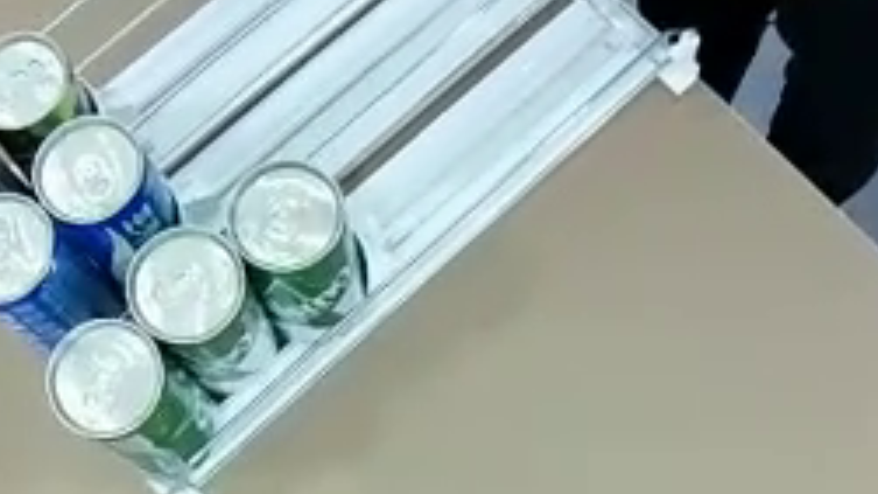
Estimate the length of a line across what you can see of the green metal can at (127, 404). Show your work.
True size ≈ 4.5 cm
Edges: (97, 438), (168, 361)
Size in pixels = √((168 − 97)² + (438 − 361)²) = 105 px
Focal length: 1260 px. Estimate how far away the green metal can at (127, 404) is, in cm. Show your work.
Distance from the camera = focal length × true size ÷ size in pixels = 1260 × 4.5 ÷ 105 = 54.0 cm
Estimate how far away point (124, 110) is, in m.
0.70
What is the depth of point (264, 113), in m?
0.70
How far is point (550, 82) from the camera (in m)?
0.70
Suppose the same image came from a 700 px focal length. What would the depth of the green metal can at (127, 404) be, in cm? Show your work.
Distance from the camera = focal length × true size ÷ size in pixels = 700 × 4.5 ÷ 105 = 30.0 cm
